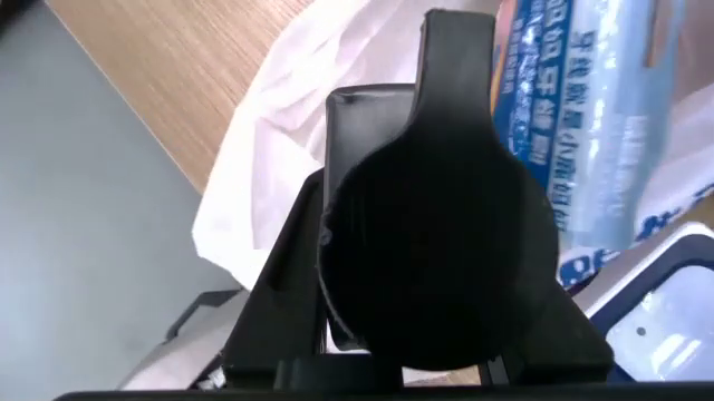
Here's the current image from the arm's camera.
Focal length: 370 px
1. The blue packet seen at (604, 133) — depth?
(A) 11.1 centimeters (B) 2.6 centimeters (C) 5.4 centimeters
A
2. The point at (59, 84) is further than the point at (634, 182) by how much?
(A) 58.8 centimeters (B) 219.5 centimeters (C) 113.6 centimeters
C
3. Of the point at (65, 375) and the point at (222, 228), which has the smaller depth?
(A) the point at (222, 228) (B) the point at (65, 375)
A
